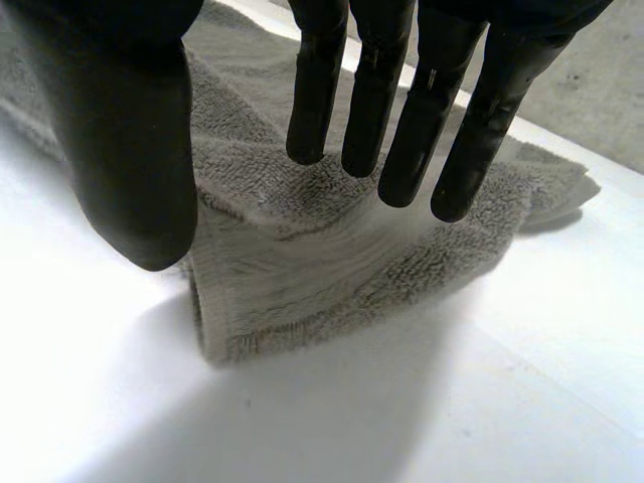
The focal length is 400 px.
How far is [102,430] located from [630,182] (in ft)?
1.955

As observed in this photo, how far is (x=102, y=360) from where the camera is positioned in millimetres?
119

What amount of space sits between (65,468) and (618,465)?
177 mm

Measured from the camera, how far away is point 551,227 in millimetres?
284

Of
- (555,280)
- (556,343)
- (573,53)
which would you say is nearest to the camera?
(556,343)

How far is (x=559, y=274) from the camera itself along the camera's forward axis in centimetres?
23.3

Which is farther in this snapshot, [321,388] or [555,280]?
[555,280]

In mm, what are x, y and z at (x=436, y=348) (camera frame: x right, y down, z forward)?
(47, 44, 157)

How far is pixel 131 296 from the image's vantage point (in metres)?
0.137

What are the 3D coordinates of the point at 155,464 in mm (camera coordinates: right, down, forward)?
(-43, 60, 104)

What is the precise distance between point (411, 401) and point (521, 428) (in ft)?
0.139

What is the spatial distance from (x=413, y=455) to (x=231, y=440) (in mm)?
56

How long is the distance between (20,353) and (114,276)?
0.119 feet

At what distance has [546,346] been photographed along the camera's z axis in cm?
17.7

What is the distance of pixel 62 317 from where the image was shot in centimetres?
12.5

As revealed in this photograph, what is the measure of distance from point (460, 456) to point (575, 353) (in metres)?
0.091

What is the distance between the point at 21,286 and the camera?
0.130 m

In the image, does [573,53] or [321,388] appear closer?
[321,388]

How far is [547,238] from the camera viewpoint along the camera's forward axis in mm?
268

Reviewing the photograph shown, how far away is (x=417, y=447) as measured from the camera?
0.407 ft

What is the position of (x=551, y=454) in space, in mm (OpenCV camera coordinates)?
(80, 74, 135)

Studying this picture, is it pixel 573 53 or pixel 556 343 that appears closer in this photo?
pixel 556 343

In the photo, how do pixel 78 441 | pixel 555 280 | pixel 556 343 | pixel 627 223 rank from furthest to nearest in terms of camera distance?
pixel 627 223 > pixel 555 280 > pixel 556 343 > pixel 78 441
